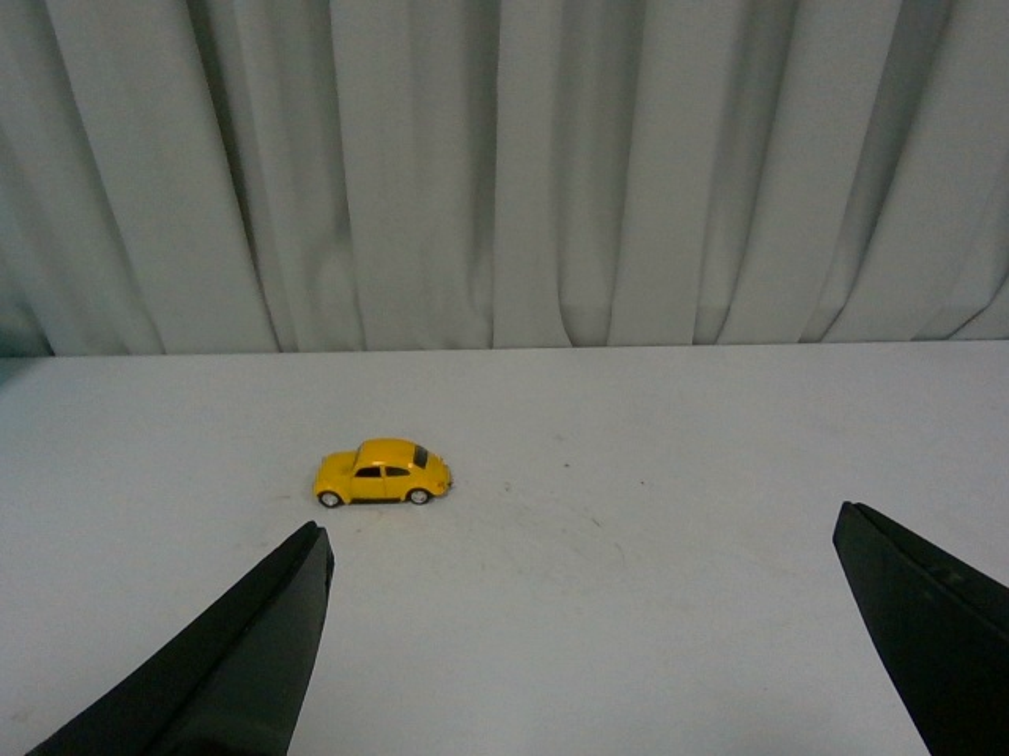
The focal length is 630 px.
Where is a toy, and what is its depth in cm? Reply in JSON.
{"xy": [390, 468], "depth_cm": 45.8}
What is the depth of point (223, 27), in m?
0.513
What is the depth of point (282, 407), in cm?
63.8
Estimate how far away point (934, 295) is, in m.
0.632
